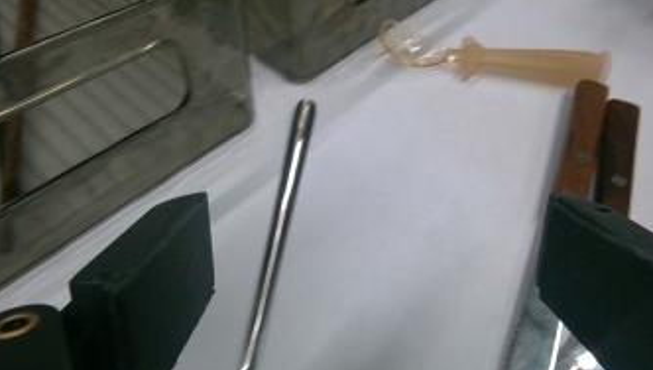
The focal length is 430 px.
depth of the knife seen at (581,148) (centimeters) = 19.5
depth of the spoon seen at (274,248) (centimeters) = 16.9
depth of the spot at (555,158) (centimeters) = 20.6
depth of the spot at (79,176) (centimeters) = 15.1
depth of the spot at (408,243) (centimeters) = 17.3
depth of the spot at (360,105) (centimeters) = 22.3
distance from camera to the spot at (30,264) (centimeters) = 15.8
